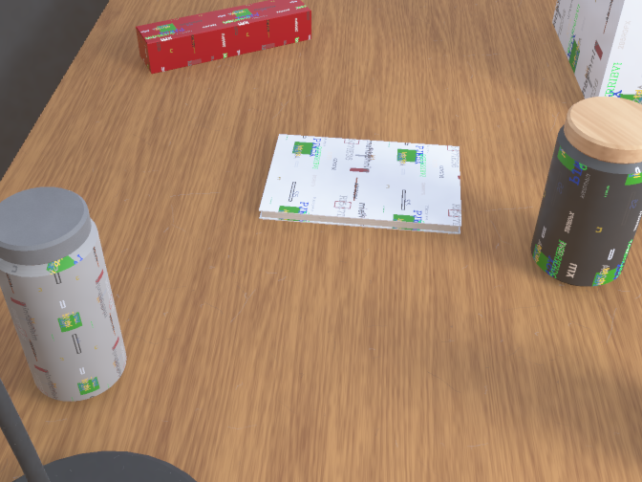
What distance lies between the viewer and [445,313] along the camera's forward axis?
0.61 m

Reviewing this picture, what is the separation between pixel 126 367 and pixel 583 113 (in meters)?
0.37

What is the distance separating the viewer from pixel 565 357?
1.902 feet

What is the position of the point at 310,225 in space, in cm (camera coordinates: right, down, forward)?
(-0.9, -1.4, 68.8)

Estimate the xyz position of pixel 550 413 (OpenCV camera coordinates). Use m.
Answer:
(0.156, 0.117, 0.542)

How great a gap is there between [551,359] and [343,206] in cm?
21.9

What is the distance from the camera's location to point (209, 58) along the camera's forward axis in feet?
2.94

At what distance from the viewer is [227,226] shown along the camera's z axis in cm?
68.6

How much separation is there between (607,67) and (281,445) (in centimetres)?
50.1

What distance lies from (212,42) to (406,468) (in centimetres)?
55.1

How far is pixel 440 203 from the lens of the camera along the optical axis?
69.7 centimetres

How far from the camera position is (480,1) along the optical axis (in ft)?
3.35

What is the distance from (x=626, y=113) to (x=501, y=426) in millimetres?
240

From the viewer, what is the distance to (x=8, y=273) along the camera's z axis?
46.5cm

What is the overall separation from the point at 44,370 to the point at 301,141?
34.4 cm

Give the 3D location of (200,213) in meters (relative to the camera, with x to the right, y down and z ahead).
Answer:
(-0.105, -0.024, 0.699)

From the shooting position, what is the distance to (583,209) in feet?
1.91

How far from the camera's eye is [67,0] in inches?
46.81
